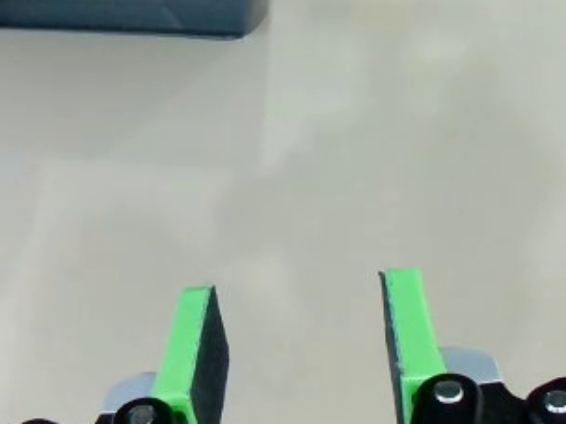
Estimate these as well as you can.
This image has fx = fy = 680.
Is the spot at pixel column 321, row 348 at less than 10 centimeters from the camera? No.
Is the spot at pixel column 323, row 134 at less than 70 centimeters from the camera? Yes.
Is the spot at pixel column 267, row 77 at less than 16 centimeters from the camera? No.
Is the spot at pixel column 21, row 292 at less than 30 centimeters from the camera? No.
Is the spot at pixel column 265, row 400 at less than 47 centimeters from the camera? Yes.
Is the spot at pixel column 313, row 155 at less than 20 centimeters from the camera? No.
